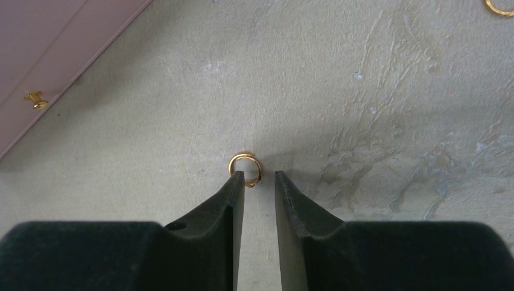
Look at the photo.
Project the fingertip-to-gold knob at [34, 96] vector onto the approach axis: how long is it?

about 2.9 cm

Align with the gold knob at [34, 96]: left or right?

left

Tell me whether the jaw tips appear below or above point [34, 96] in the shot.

below

